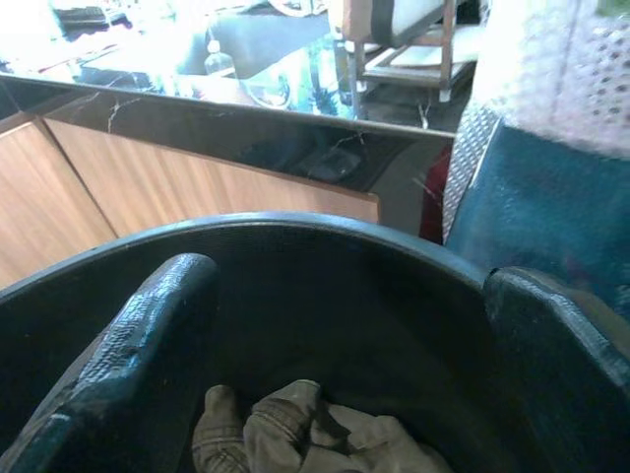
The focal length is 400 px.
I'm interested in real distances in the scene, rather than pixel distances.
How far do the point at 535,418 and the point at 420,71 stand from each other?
428mm

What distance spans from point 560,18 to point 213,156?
560 millimetres

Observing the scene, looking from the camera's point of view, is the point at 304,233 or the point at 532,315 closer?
the point at 532,315

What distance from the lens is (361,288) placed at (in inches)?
7.88

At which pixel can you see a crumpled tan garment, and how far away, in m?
[294,434], 0.242 m

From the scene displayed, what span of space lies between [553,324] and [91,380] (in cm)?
7.8

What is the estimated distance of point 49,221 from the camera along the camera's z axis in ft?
3.250

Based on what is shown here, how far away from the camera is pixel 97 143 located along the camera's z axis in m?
0.873

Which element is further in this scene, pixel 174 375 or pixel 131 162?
pixel 131 162

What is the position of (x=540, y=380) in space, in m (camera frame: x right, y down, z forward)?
(0.044, 0.028, 0.078)

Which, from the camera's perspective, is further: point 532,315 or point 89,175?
point 89,175

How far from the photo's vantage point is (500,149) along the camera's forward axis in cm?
27.9

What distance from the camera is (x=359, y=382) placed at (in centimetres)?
24.5

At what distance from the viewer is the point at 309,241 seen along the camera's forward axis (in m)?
0.197

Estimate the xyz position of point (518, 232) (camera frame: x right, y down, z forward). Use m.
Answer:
(0.145, -0.003, 0.289)

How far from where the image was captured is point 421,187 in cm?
44.2

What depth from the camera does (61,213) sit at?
39.48 inches

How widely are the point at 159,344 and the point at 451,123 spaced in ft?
1.252
